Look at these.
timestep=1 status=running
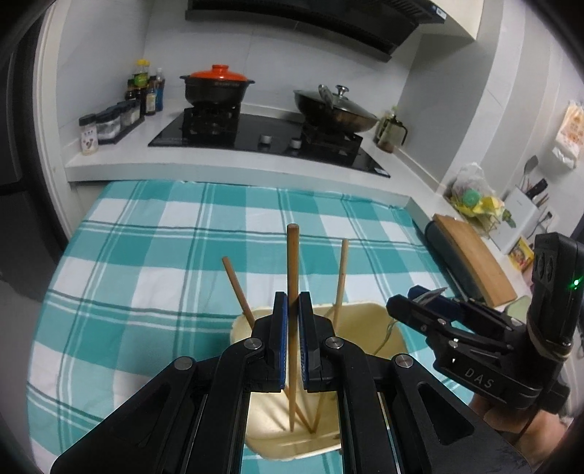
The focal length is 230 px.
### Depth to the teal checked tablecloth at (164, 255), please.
0.334 m

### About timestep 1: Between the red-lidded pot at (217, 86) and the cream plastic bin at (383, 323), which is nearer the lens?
the cream plastic bin

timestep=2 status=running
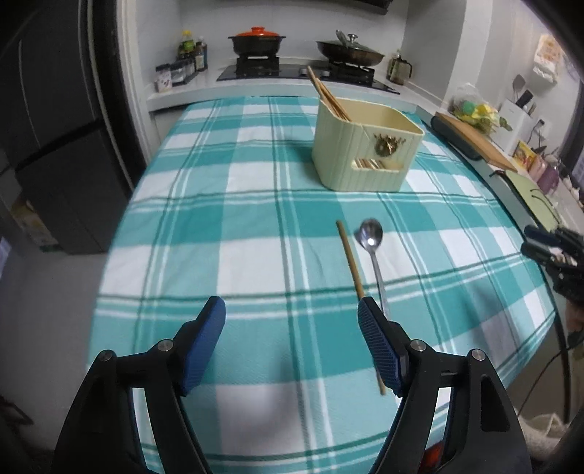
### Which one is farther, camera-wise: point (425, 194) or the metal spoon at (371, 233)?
point (425, 194)

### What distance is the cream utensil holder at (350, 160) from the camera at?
0.310 m

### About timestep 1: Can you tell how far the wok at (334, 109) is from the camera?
0.583 m

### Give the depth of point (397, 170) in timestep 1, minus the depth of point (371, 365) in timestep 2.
0.592 m

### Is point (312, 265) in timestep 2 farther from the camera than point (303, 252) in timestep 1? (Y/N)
N

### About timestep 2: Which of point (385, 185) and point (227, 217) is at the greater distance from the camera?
point (385, 185)

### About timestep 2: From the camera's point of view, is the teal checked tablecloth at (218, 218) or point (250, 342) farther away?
the teal checked tablecloth at (218, 218)

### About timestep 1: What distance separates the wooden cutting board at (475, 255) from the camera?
0.445 m

